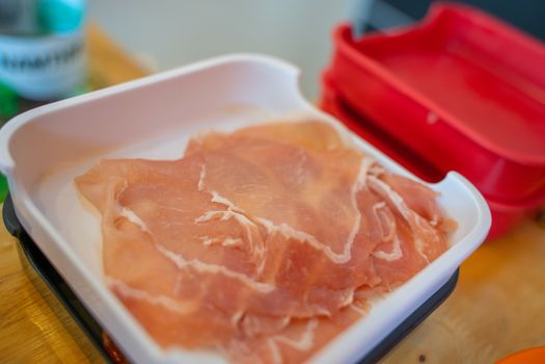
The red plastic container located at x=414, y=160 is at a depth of 49 centimeters.
